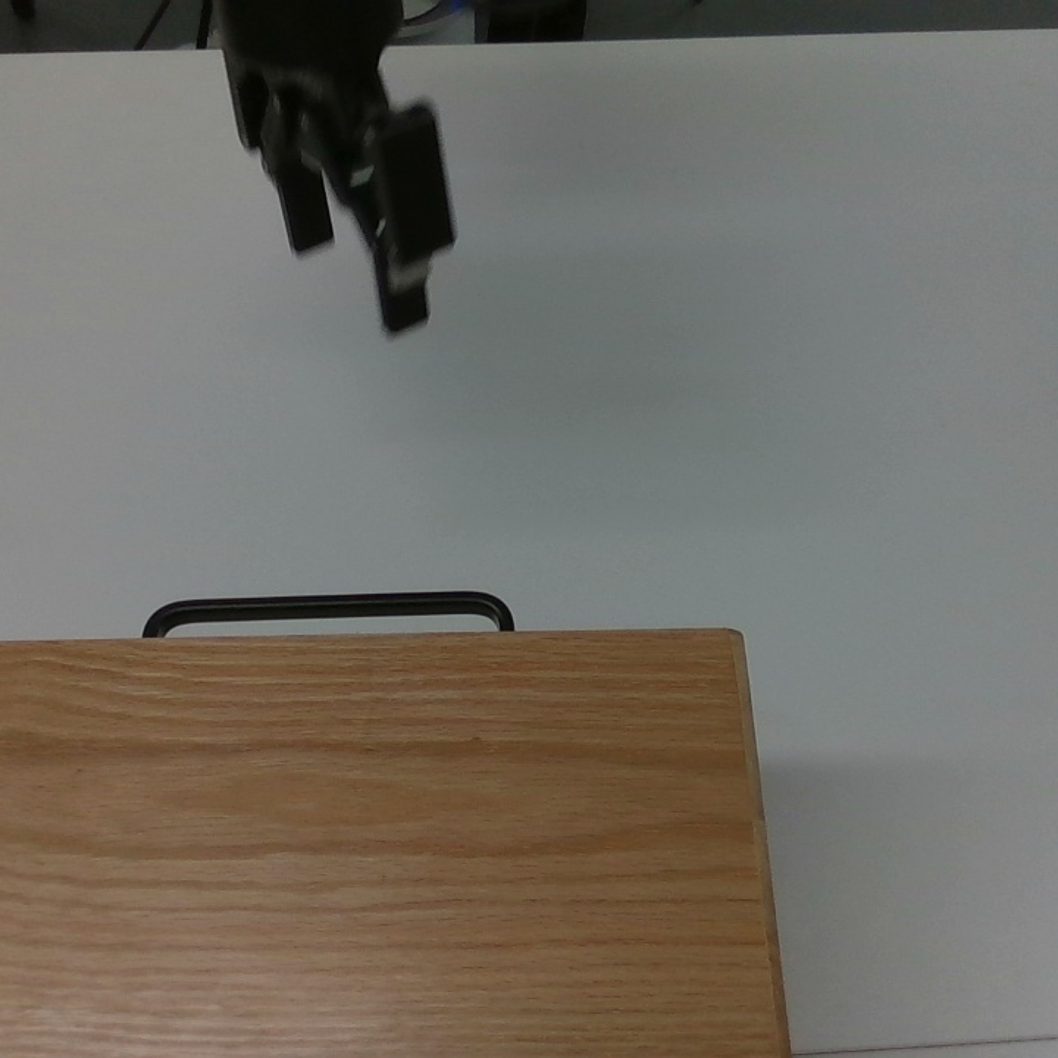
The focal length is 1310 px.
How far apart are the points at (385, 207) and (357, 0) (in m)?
0.077
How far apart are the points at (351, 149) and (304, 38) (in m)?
0.049
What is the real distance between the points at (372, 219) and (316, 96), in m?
0.053
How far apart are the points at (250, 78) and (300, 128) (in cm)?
7.3
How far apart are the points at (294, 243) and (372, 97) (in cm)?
12.4
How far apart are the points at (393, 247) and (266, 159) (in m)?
0.118
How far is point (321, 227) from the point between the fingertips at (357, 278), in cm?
4.4
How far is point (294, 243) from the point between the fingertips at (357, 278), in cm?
4.4
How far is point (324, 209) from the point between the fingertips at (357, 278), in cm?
4.6
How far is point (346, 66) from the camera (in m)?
0.507
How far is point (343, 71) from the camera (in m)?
0.508
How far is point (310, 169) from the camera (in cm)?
61.6
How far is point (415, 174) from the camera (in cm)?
51.2
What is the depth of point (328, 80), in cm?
51.6
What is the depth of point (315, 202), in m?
0.625
